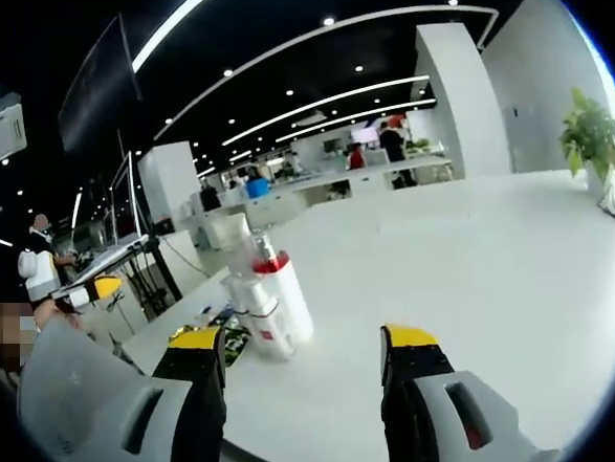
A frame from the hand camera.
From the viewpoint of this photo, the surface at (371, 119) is 4.6 metres away.
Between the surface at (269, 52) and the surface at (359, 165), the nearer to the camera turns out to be the surface at (269, 52).
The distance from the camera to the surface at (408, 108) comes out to 4.3 metres.
